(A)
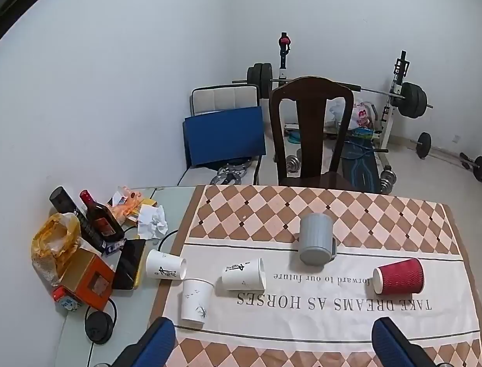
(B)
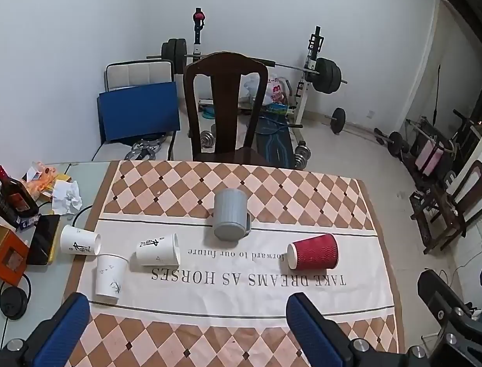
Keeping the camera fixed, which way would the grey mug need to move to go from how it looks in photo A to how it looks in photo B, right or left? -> Left
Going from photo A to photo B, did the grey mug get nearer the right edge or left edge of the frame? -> Left edge
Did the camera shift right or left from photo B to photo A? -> Left
